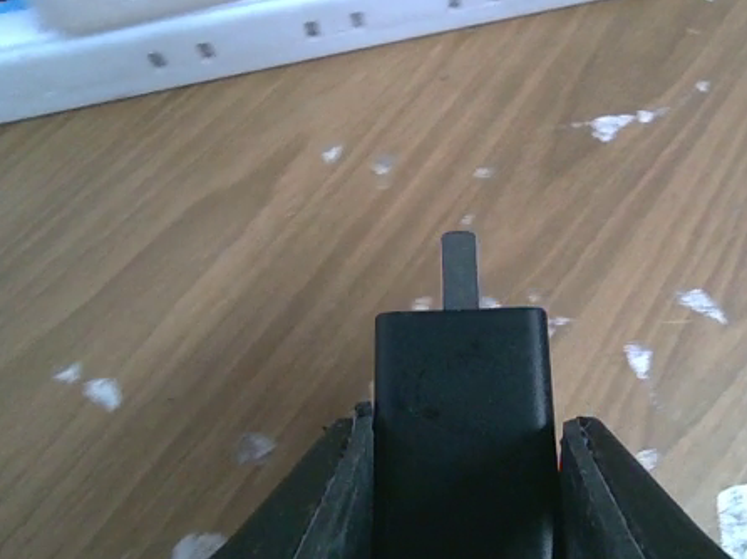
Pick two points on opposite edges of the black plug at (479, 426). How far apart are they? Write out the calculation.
Physical size ≈ 2.5 cm
Edge pixels: (374, 425), (553, 427)
Size in the image = √((553 − 374)² + (427 − 425)²) = 179 px
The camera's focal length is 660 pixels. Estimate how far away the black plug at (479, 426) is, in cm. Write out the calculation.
Distance = focal length × physical size ÷ size in the image = 660 × 2.5 ÷ 179 = 9.2 cm
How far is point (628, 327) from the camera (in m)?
0.178
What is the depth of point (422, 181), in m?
0.188
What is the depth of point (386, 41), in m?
0.198
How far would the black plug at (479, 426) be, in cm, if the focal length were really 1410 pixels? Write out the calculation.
Distance = focal length × physical size ÷ size in the image = 1410 × 2.5 ÷ 179 = 19.7 cm
